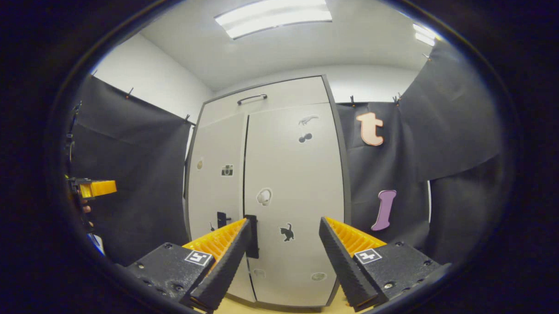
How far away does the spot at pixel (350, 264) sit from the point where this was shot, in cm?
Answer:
Depth: 5.8 centimetres.
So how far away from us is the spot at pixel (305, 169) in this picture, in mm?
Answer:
The spot at pixel (305, 169) sits about 344 millimetres away.
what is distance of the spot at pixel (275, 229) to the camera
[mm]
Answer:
Maybe 317 millimetres.
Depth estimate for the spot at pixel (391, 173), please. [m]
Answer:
Its depth is about 0.642 metres.
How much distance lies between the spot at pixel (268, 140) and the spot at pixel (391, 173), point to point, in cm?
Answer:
Estimated: 72.3 centimetres.
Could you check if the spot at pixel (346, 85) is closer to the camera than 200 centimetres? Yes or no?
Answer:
yes
